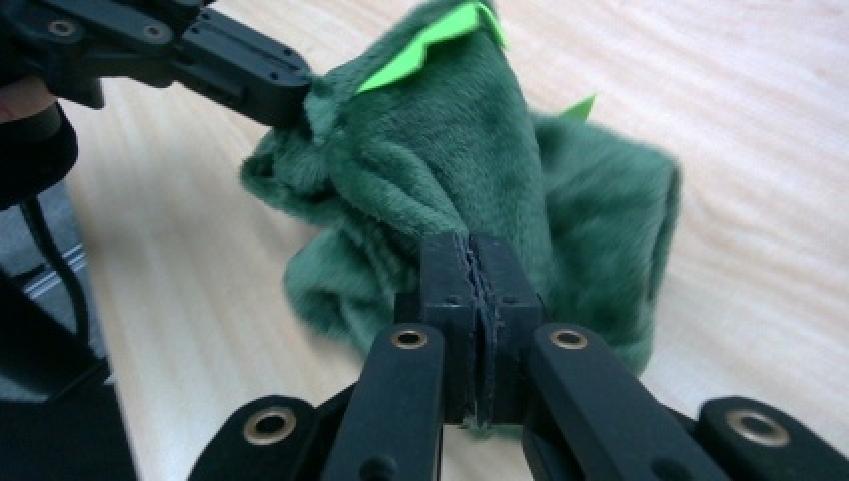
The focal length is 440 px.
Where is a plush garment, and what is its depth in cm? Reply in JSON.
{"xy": [441, 169], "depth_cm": 12.4}
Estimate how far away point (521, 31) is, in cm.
28.9
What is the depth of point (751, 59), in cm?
23.2
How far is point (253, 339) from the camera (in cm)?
19.9
